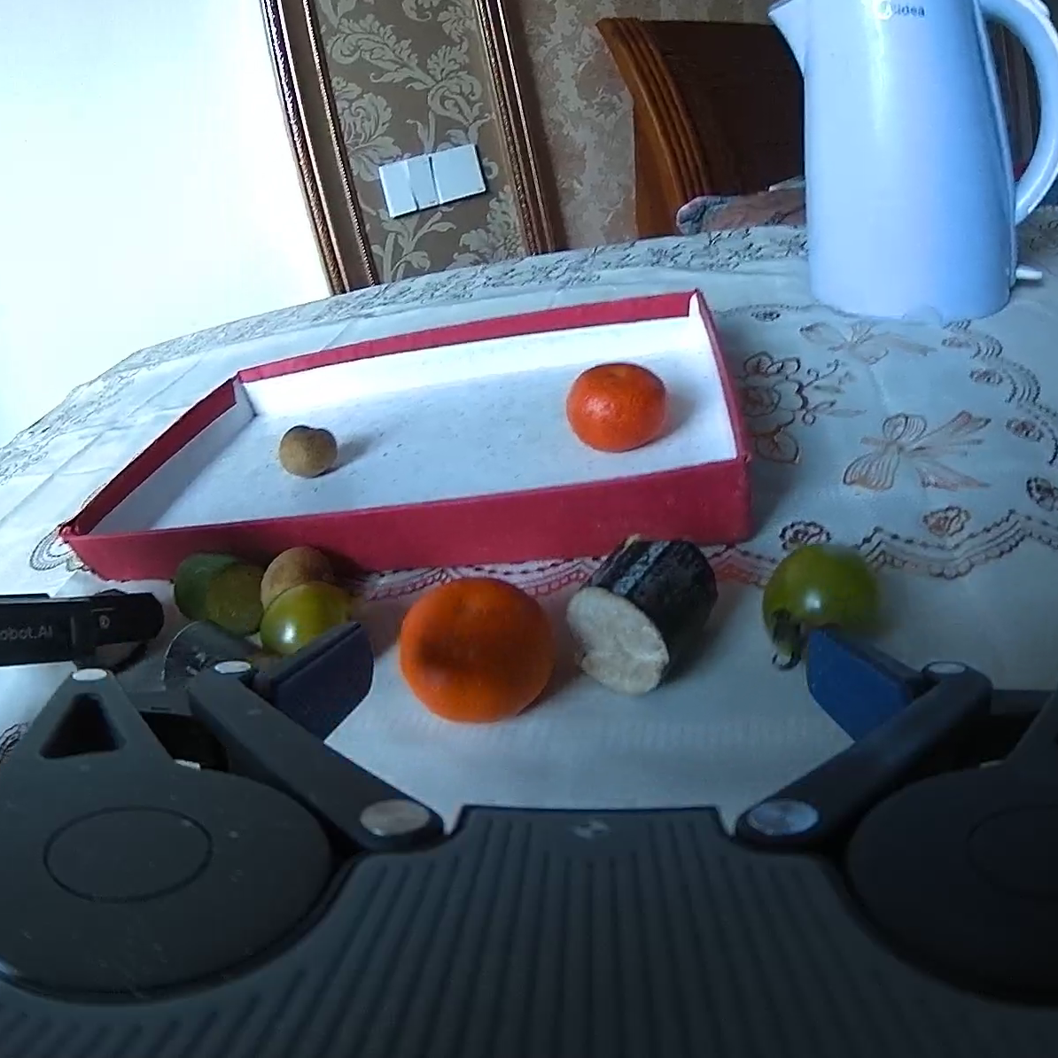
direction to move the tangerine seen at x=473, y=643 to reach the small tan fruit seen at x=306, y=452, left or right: left
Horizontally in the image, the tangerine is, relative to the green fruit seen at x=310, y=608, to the right.
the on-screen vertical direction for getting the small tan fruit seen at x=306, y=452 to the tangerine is down
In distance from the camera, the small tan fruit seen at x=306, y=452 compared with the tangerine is farther.
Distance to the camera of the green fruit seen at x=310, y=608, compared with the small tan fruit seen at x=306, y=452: closer.
